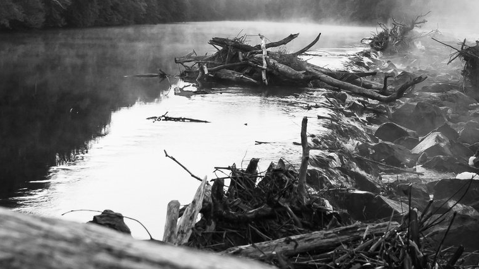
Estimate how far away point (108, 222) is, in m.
4.949
